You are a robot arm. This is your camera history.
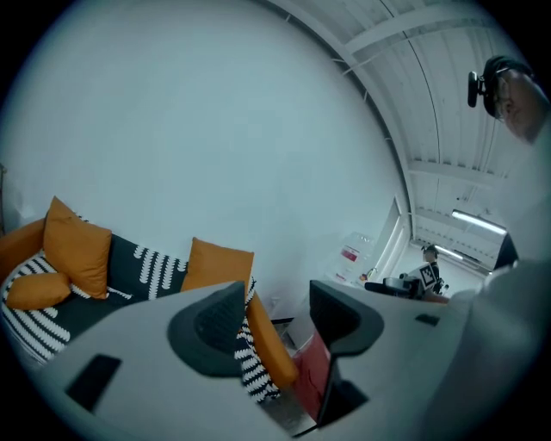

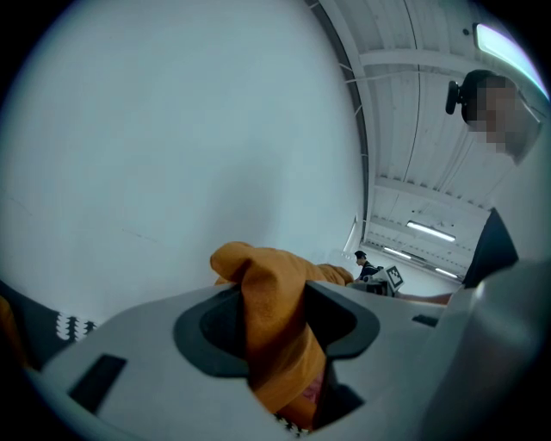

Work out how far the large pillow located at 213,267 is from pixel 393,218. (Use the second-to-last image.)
Looks like 141.8 in.
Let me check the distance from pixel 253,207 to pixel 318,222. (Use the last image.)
Around 25.7 in.
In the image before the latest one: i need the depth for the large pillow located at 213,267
Depth: 25.3 in.
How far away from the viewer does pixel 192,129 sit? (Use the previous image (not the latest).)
Roughly 20.1 in.
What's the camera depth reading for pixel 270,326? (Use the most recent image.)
2.7 in.
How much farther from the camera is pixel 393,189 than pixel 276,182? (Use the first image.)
By about 34.5 in.
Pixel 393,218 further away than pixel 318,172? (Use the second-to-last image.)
yes
